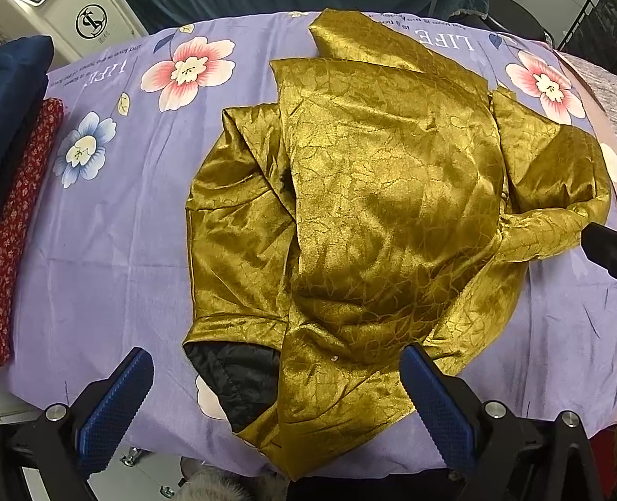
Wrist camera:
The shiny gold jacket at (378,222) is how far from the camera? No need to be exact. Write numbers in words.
nineteen centimetres
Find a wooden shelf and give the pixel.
not in view
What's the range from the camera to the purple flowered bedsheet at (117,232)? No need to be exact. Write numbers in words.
thirty-seven centimetres
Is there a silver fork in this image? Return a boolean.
false
